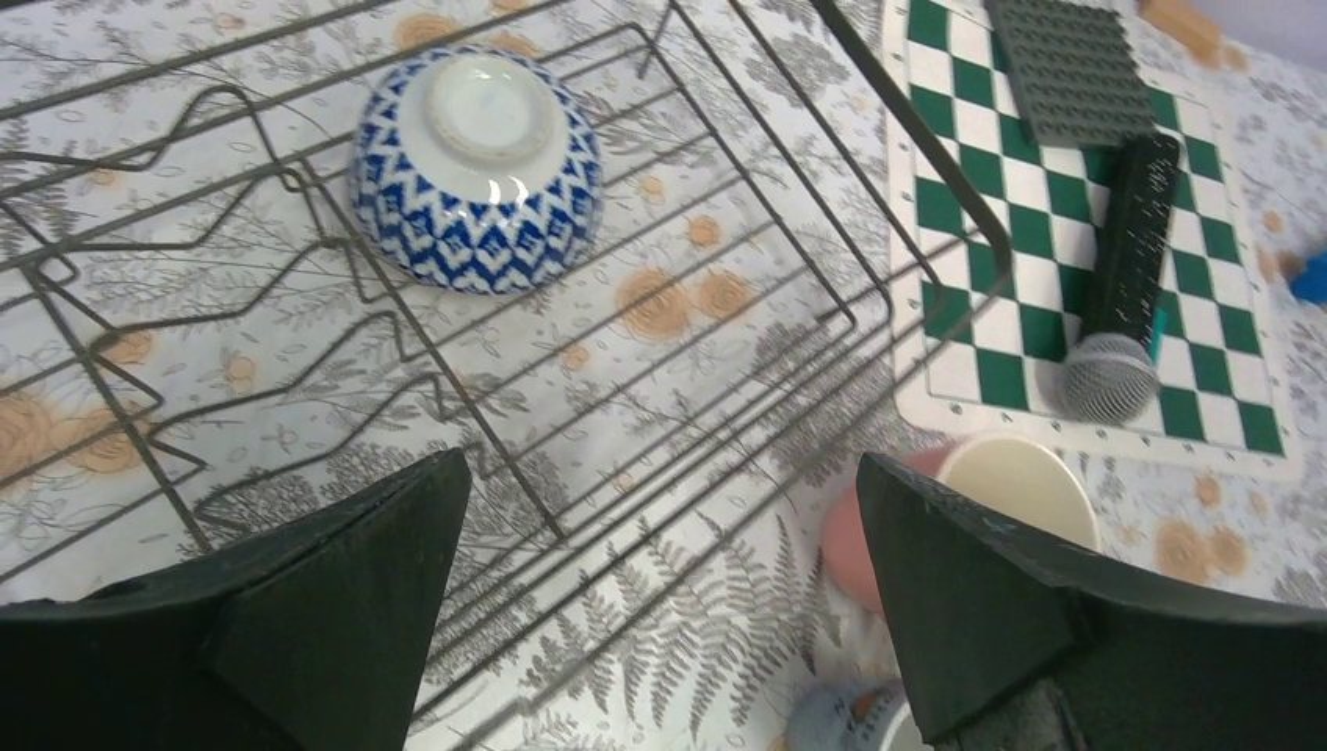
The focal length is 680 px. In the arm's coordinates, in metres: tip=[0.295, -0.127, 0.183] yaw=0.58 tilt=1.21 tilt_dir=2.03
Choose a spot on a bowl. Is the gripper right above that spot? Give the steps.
Bowl: at (476, 171)
Going straight down, the gripper lands at: (543, 535)
Error right in the picture ≈ -0.046 m
Error up in the picture ≈ 0.132 m
Picture right, in the arm's axes = (cos(yaw), sin(yaw)) = (cos(0.58), sin(0.58)) = (0.836, 0.548)
Picture up, in the arm's axes = (-sin(yaw), cos(yaw)) = (-0.548, 0.836)
Move = error right × picture right + error up × picture up = -0.046 × (0.836, 0.548) + 0.132 × (-0.548, 0.836) = (-0.111, 0.085) m
Target = tip + move = (0.295, -0.127) + (-0.111, 0.085) = (0.184, -0.042) m
Length of the move = √((-0.111)² + 0.085²) = 0.140 m
Lined up (within 0.02 m)? 0.140 ≥ 0.02, so no
